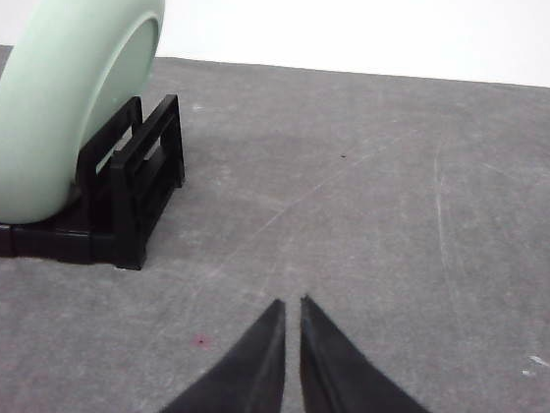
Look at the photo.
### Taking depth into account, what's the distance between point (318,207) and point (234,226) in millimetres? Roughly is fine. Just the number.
74

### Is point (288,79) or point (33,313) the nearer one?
point (33,313)

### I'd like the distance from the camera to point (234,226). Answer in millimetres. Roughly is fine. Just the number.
344

